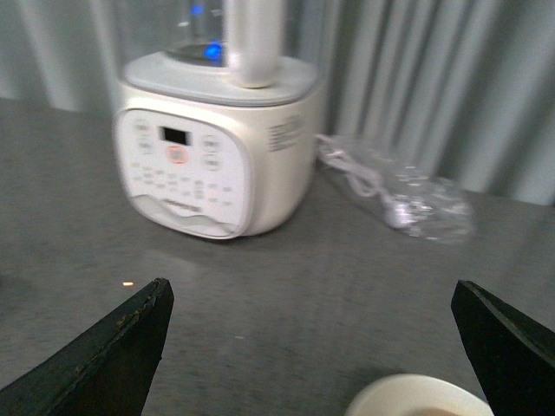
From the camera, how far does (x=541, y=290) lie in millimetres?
379

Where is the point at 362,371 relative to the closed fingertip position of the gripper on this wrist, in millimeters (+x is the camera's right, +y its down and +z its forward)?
(61, 109, 184)

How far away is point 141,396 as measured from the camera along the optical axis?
0.085 m

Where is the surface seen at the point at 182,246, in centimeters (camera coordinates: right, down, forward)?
(-10.8, 3.9, 39.1)

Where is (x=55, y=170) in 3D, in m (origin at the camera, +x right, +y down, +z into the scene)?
(-0.330, -0.063, 0.508)

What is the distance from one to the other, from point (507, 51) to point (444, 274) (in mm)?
305

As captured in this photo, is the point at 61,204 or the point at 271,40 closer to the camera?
the point at 271,40

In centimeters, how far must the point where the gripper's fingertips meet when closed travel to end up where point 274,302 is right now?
24.5

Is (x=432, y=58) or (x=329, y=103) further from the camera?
(x=329, y=103)

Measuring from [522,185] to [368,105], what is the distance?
0.906 feet

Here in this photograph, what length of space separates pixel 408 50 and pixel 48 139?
59.2cm

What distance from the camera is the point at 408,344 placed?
12.16 inches

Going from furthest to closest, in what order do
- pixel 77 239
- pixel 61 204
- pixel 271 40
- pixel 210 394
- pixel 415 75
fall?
1. pixel 415 75
2. pixel 61 204
3. pixel 77 239
4. pixel 271 40
5. pixel 210 394

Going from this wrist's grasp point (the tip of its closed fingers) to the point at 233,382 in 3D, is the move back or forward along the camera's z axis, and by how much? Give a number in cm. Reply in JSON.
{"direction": "forward", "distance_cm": 16.7}

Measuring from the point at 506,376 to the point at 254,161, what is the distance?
26.2 cm

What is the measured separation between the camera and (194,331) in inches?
11.91

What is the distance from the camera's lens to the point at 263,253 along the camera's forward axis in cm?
39.2

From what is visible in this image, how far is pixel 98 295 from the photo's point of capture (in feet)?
1.074

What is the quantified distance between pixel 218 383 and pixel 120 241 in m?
0.208

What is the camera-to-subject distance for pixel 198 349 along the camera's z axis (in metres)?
0.289

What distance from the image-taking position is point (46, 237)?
0.387 meters

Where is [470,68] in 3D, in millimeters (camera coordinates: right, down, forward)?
(255, -191, 454)

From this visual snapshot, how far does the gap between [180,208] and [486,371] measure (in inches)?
12.59

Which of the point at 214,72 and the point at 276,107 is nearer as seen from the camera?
the point at 276,107

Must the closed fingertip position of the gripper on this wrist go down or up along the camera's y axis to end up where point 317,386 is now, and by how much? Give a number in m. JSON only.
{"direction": "down", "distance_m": 0.115}

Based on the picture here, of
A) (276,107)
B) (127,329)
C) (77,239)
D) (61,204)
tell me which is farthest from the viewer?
(61,204)

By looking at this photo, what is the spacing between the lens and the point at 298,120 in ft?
1.106
